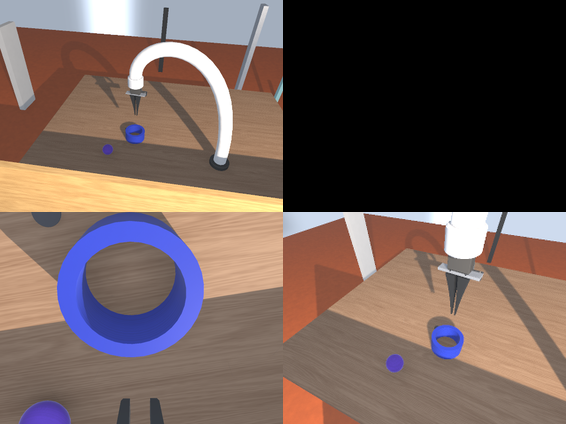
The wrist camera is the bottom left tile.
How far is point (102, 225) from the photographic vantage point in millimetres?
165

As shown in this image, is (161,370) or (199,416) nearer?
(161,370)

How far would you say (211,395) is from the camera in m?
0.294

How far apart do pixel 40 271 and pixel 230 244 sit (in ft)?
0.519

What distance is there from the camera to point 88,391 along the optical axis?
0.931 ft

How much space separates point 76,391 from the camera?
11.13 inches

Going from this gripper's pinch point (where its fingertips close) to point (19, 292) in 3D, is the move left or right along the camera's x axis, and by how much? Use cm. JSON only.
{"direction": "left", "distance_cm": 10.4}

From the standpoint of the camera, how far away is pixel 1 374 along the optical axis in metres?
0.268

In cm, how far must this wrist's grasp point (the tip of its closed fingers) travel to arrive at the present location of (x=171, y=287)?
15.2

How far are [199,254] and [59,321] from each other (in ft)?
0.449

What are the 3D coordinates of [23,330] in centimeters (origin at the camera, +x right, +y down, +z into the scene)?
(-10.9, 1.2, 24.6)

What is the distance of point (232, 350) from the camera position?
266 millimetres

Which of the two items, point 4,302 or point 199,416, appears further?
point 199,416

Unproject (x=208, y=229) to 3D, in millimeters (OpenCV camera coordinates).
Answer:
(53, -70, 211)

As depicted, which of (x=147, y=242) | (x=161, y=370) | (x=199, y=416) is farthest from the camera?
(x=199, y=416)

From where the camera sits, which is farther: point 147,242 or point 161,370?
point 161,370

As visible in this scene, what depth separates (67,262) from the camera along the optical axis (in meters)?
0.170

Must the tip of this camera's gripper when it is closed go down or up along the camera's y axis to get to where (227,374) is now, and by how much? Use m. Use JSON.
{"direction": "down", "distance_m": 0.029}

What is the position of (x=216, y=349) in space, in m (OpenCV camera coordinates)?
(0.075, 0.032, 0.265)

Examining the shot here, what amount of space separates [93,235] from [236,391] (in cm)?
22.7

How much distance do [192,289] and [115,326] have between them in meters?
0.073

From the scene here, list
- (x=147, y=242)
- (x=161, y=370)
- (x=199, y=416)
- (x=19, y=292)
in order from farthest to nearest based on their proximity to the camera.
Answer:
(x=199, y=416) → (x=161, y=370) → (x=19, y=292) → (x=147, y=242)

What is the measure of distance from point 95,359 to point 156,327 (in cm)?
8.5

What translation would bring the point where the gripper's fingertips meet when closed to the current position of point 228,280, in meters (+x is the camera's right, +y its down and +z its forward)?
(0.077, -0.063, 0.137)

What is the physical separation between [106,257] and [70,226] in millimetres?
37

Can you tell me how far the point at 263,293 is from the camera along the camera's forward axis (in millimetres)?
239

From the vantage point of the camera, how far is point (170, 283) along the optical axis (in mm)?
230
